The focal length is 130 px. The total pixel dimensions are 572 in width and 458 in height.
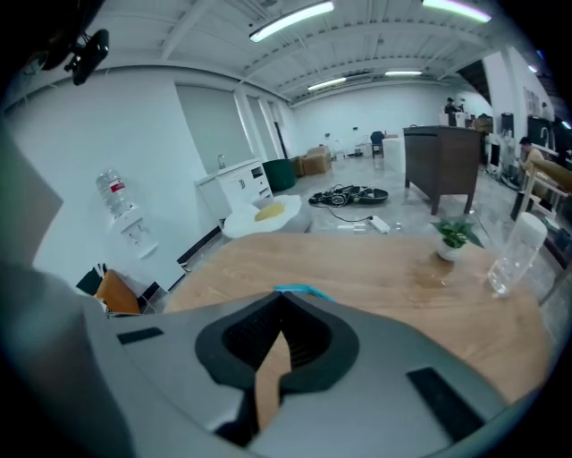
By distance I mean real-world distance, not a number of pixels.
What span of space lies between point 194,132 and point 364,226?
8.539 feet

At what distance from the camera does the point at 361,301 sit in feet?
0.684

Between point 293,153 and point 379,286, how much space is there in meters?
4.971

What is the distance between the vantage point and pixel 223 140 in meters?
2.149

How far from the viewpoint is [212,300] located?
30.6cm

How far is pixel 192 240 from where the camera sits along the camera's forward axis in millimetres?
1561

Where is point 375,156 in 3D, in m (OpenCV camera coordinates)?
(3.097, -2.341, 3.770)

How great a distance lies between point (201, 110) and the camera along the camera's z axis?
1.660m

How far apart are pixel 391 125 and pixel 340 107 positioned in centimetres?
194.8

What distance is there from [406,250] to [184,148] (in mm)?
2270

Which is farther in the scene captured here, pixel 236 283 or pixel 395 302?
pixel 236 283

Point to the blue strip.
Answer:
(295, 291)

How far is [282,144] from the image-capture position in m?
4.186

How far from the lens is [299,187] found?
2.736m

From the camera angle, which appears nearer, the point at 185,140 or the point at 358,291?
the point at 358,291

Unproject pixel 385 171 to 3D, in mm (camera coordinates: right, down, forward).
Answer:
(1996, -1061, 2192)

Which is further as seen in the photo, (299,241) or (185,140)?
(185,140)

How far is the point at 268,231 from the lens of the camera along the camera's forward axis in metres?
1.022
